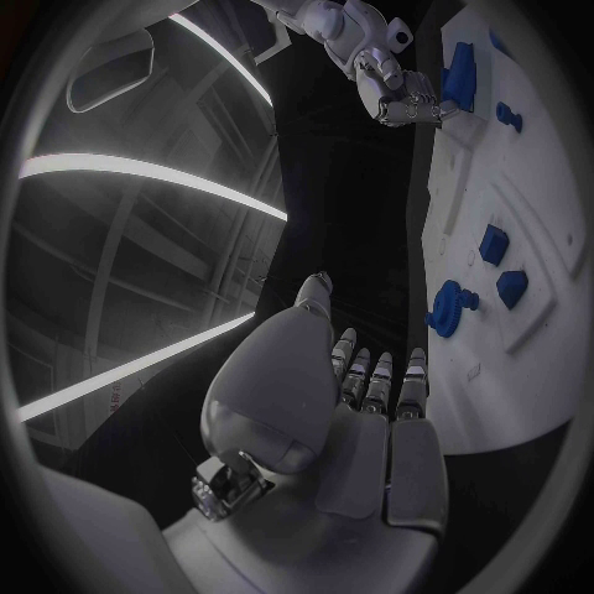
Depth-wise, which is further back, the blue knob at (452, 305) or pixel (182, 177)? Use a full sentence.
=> Comparing how far the blue knob at (452, 305) and pixel (182, 177) are from the camera, the farther is pixel (182, 177).
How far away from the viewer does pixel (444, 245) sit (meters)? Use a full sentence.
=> Relative to the camera, pixel (444, 245) sits at a depth of 0.183 m.
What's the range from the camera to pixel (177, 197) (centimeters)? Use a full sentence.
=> Looking through the camera, pixel (177, 197) is about 167.6 cm away.
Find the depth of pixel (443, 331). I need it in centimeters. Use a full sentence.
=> From where the picture was taken, pixel (443, 331) is about 14.5 cm away.
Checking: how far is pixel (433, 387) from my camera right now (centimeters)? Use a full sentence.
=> The depth of pixel (433, 387) is 15.2 cm.
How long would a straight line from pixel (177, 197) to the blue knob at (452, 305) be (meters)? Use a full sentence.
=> A straight line from pixel (177, 197) to the blue knob at (452, 305) would be 2.504 m long.
